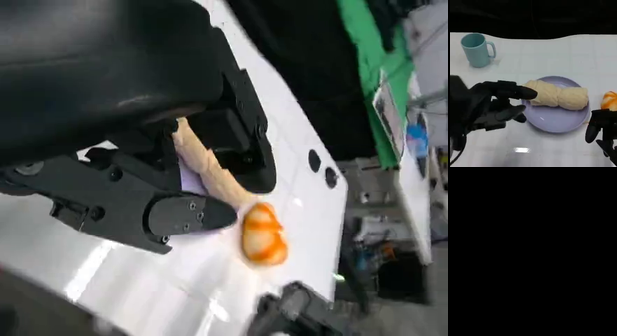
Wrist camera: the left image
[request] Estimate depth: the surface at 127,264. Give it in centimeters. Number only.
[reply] 30.3
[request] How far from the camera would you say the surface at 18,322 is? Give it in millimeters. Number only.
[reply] 721
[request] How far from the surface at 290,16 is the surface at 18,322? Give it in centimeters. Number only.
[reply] 111.6
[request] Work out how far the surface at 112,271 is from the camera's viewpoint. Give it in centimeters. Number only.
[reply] 29.0
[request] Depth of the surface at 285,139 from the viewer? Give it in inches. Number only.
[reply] 23.1
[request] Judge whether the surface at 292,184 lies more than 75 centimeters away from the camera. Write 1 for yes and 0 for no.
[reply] 0
